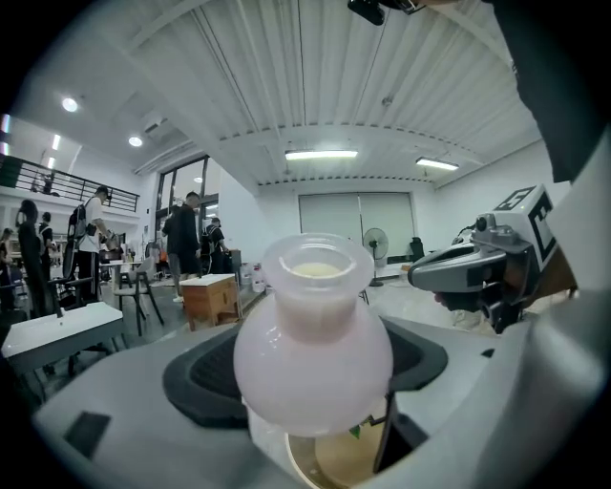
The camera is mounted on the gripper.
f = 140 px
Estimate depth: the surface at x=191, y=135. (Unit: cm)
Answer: approximately 130cm
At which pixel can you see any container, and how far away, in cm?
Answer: x=313, y=334, 6cm
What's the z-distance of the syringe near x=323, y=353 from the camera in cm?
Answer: can't see any syringe
